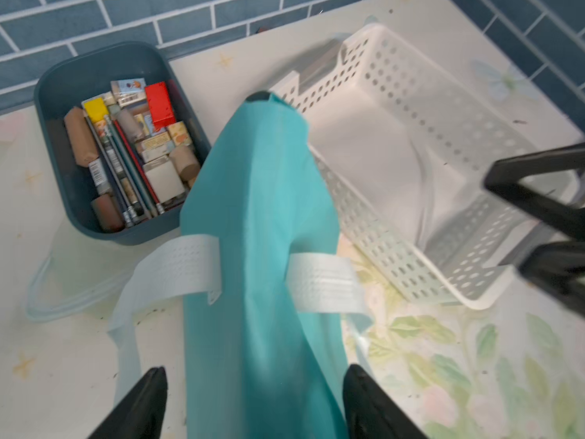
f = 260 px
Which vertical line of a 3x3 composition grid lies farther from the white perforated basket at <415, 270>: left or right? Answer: left
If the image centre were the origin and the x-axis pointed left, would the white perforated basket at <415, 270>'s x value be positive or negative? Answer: negative
